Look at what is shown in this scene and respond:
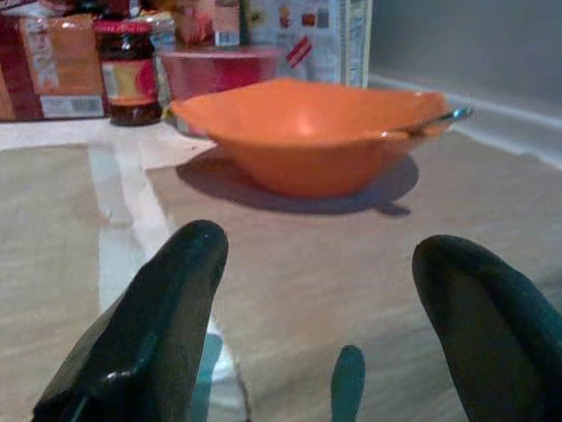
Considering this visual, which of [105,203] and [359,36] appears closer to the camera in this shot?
[105,203]

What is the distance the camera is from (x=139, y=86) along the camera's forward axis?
0.448m

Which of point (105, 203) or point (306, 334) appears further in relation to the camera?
point (105, 203)

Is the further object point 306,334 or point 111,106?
point 111,106

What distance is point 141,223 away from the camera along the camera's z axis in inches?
9.92

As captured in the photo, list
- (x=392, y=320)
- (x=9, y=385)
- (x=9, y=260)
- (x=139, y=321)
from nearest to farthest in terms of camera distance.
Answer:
(x=139, y=321), (x=9, y=385), (x=392, y=320), (x=9, y=260)

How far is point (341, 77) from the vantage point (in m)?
0.482

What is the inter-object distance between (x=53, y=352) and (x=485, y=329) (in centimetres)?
15.6

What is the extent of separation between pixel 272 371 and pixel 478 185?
23.1cm

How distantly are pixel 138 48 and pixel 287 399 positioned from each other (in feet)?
1.324

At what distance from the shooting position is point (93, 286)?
194 millimetres

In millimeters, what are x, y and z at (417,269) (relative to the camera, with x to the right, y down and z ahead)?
(35, 15, 101)

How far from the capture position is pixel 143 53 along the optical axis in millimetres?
442

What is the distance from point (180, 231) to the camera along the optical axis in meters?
0.096

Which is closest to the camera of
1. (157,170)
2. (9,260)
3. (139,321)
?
(139,321)

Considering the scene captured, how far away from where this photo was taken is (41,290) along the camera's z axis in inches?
7.53

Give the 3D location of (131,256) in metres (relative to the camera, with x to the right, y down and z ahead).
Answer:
(-0.080, 0.025, 0.217)

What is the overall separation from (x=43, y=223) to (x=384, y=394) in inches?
8.68

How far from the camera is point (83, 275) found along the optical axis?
0.202 metres

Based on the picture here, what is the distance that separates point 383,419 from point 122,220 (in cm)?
18.8

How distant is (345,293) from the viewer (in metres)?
0.189

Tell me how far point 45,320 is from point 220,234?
120 mm

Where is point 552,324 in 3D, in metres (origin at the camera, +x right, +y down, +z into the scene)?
(0.043, 0.018, 0.062)
